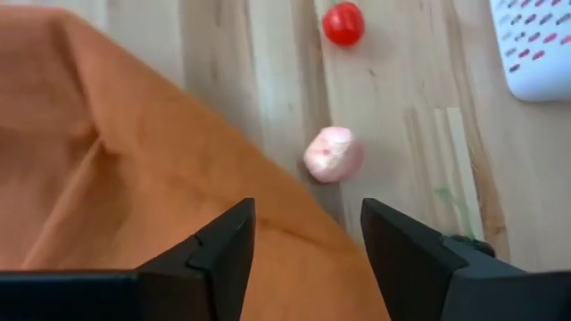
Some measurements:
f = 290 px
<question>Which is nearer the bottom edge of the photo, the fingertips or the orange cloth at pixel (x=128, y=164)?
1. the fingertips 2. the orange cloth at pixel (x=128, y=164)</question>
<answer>1</answer>
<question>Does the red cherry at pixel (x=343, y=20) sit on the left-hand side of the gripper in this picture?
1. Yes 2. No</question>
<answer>2</answer>
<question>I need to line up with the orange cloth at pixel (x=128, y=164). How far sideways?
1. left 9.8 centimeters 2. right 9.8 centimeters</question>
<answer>1</answer>
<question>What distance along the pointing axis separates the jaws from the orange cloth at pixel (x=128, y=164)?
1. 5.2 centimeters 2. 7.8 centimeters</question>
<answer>1</answer>
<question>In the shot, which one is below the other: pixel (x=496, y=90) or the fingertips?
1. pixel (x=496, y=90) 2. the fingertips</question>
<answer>2</answer>
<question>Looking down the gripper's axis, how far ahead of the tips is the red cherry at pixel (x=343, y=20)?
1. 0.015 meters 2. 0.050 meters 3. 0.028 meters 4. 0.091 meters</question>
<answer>4</answer>
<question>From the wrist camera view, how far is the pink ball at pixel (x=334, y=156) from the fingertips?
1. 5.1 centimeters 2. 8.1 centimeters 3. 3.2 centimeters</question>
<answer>1</answer>
